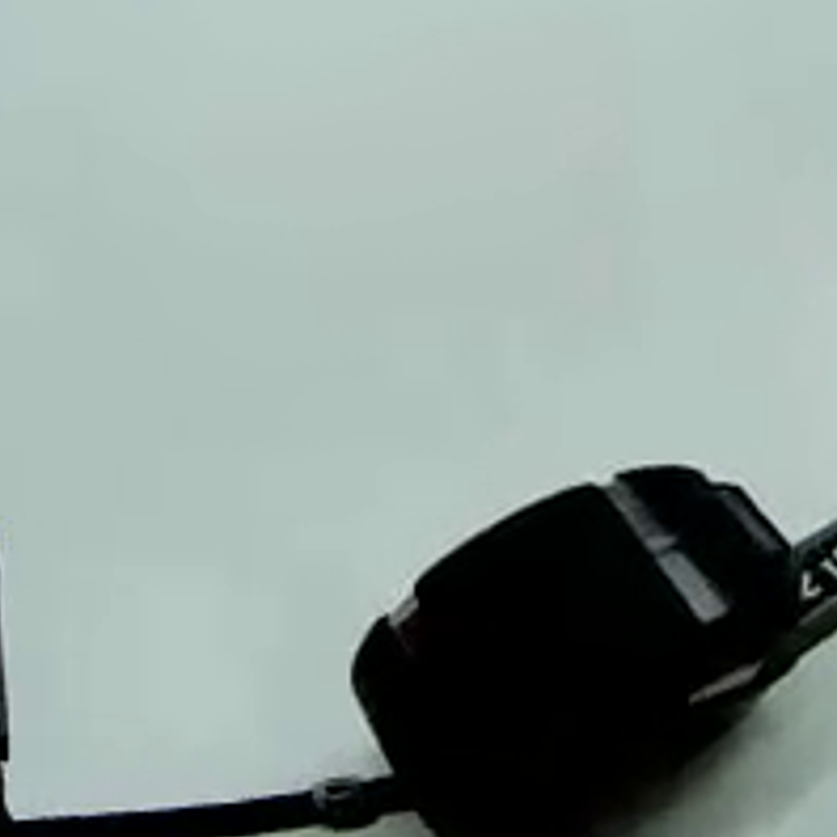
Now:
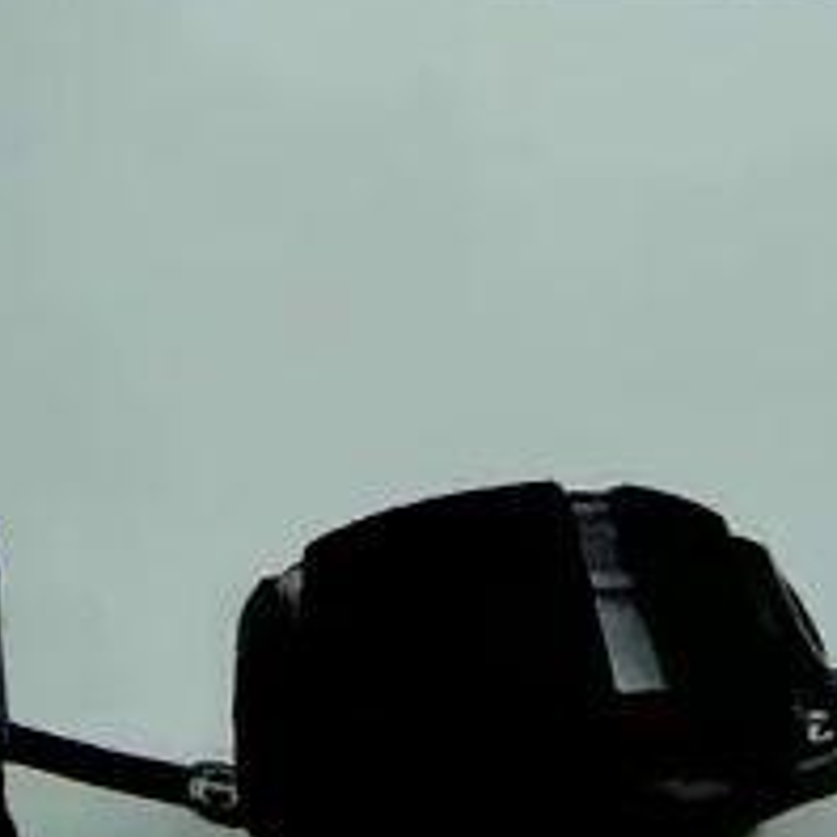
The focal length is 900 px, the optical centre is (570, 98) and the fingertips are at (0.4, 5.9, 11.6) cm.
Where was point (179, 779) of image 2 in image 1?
[302, 804]
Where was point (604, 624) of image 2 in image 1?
[671, 575]
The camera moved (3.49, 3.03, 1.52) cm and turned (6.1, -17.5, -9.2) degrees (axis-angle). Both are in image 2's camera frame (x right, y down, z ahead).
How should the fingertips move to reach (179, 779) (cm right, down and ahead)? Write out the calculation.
In image 1: (302, 804)
Lens distortion: significant, but it mostly cancels in the depth
Without the rotation = (302, 804) rotated by (-6.1, 17.5, 9.2) degrees = (454, 887)
Parallax in x = 454 - 179 = 275 px
Pixels from centre = 454 - 570 = -116 px
Depth = (focal length · move right - pixels from centre · move ahead) / parallax = (900 · 3.49 - (-116) · 1.52) / 275 = (3141 - (-176.32)) / 275 = 3317.32 / 275 = 12.1 cm
Right of the camera ≈ -7.3 cm
Down from the camera ≈ 12.8 cm
From the fingertips = (right, down, depth) - fingertips = (-7.3, 12.8, 12.1) - (0.4, 5.9, 11.6) = (-7.7, 6.9, 0.5) cm
If I closed now, would that point be between the fingertips? no
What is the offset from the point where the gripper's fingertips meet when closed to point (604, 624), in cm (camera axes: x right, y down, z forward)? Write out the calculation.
In image 1: (671, 575)
Lens distortion: significant, but it mostly cancels in the depth
Without the rotation = (671, 575) rotated by (-6.1, 17.5, 9.2) degrees = (884, 784)
Parallax in x = 884 - 604 = 280 px
Pixels from centre = 884 - 570 = 314 px
Depth = (focal length · move right - pixels from centre · move ahead) / parallax = (900 · 3.49 - 314 · 1.52) / 280 = (3141 - 477.28) / 280 = 2663.72 / 280 = 9.5 cm
Right of the camera ≈ 0.4 cm
Down from the camera ≈ 6.3 cm
From the fingertips = (right, down, depth) - fingertips = (0.4, 6.3, 9.5) - (0.4, 5.9, 11.6) = (0.0, 0.4, -2.1) cm
If I closed now, would that point be between the fingertips? yes
